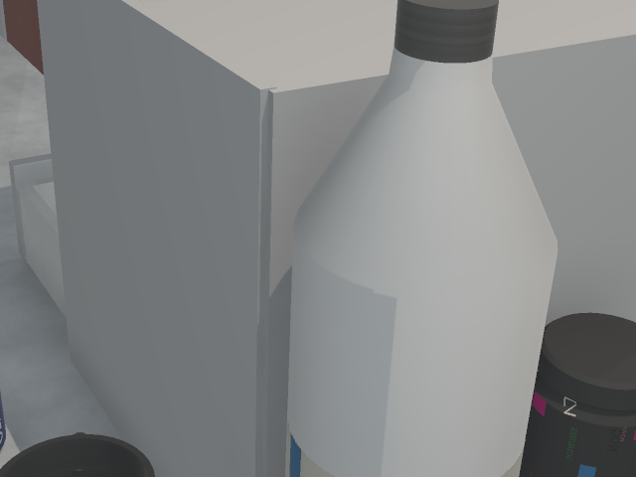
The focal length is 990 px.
Comparing point (46, 155) and point (70, 292), the more distant object is point (46, 155).
Between point (408, 387) and point (10, 462), the more distant from the lens is point (10, 462).
Measured from the camera, the jar at (598, 399) is 429 millimetres away.
From where the picture was taken, point (354, 232) is about 301 millimetres away.
In terms of distance to the camera, between point (5, 397) and point (192, 8) the larger belongs to point (5, 397).
